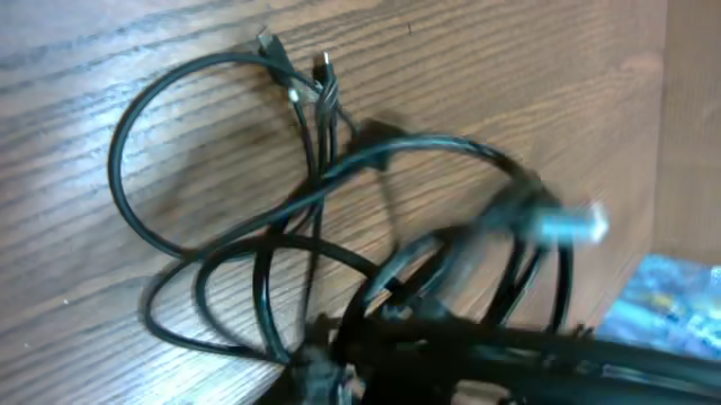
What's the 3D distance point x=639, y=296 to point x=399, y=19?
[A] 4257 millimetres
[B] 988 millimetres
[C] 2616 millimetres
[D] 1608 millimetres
B
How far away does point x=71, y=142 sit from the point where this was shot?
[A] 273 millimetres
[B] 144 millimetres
B
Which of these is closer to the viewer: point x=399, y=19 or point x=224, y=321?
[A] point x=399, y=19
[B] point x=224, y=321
B
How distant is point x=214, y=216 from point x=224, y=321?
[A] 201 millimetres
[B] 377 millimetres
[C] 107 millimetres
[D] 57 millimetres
D
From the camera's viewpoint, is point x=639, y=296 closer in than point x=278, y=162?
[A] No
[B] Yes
A
